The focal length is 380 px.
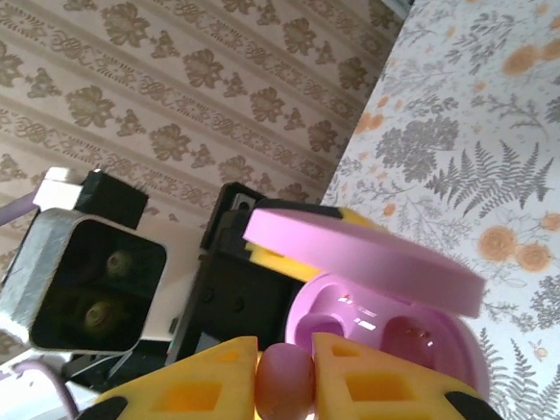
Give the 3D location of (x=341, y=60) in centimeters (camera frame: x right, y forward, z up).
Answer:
(12.4, 75.3, 30.2)

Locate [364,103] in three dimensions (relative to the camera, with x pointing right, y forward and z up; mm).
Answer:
(180, 798, 227)

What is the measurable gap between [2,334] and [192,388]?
2.445ft

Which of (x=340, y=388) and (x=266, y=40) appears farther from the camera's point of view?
(x=266, y=40)

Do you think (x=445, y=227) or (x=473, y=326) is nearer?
(x=473, y=326)

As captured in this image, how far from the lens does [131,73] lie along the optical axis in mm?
612

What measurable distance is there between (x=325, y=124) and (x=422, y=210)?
33.1cm

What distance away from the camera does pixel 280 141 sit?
74.6 cm

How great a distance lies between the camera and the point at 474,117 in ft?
1.621

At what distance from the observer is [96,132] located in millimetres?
613

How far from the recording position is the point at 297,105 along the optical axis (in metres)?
0.740

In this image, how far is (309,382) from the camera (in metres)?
0.083

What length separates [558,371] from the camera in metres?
0.325

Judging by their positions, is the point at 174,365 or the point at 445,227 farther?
the point at 445,227

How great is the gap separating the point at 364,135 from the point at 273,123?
0.176 meters

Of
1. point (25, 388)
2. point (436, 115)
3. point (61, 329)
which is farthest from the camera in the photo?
point (436, 115)

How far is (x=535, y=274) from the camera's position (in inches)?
14.45

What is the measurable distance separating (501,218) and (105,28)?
2.037ft

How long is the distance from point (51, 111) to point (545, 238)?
0.682 meters

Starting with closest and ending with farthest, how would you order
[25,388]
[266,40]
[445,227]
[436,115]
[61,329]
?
[61,329], [25,388], [445,227], [436,115], [266,40]

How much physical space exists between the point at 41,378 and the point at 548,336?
1.404 feet

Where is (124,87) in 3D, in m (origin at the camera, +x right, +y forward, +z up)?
(-0.256, 0.613, 0.201)

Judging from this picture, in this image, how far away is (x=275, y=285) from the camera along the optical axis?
0.547ft
